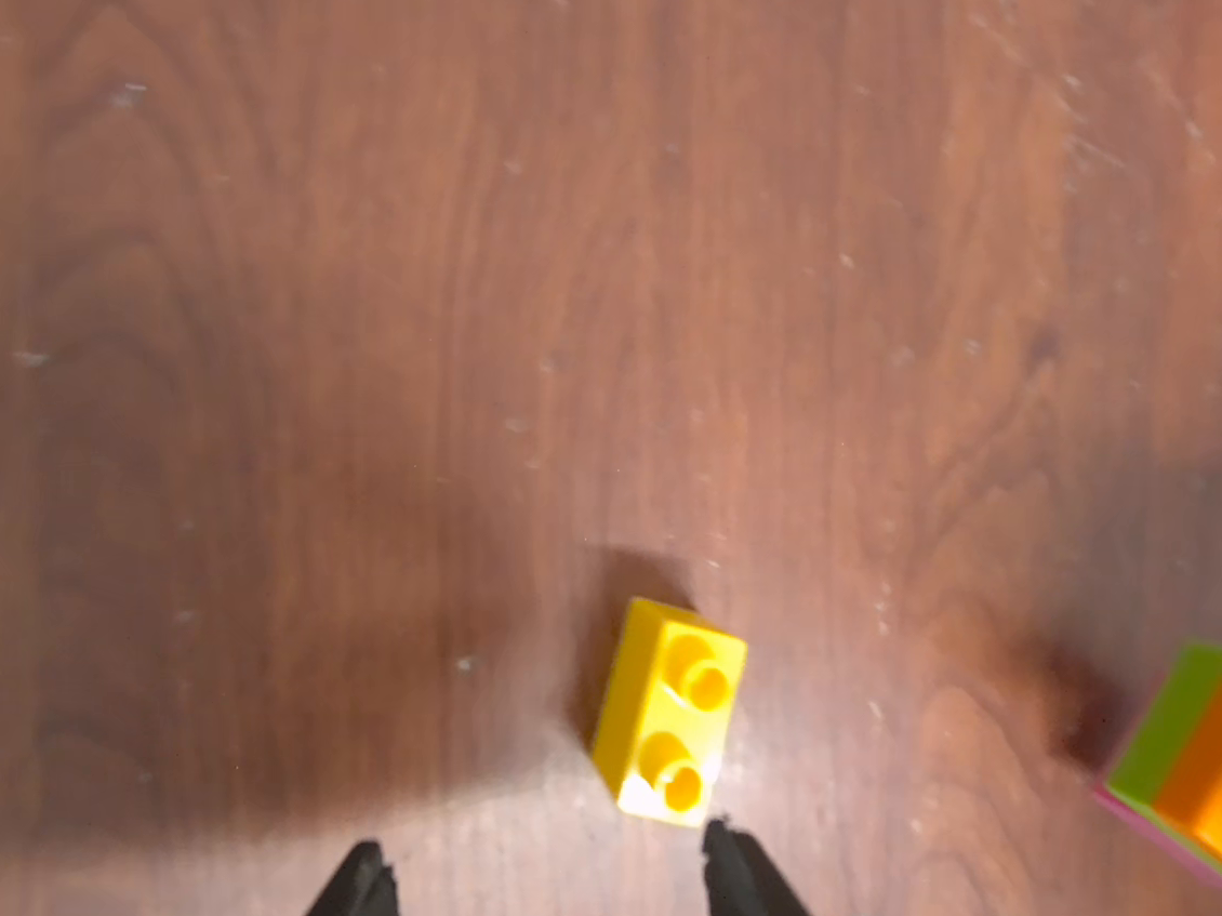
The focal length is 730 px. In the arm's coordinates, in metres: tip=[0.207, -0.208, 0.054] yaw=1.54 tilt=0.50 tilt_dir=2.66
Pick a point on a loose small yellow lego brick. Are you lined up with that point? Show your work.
Loose small yellow lego brick: at (669, 713)
Where the gripper would land: (507, 731)
Offset right in the picture: about 0.025 m
Offset up in the picture: about 0.007 m
Picture right, in the arm's axes = (cos(yaw), sin(yaw)) = (cos(1.54), sin(1.54)) = (0.031, 1.000)
Picture up, in the arm's axes = (-sin(yaw), cos(yaw)) = (-1.000, 0.031)
Move = offset right * picture right + offset up * picture up = 0.025 * (0.031, 1.000) + 0.007 * (-1.000, 0.031) = (-0.006, 0.025) m
Goal = tip + move = (0.207, -0.208) + (-0.006, 0.025) = (0.201, -0.183) m
Distance to move = sqrt((-0.006)^2 + 0.025^2) = 0.026 m
Lined up (within 0.02 m)? 0.026 >= 0.02, so no
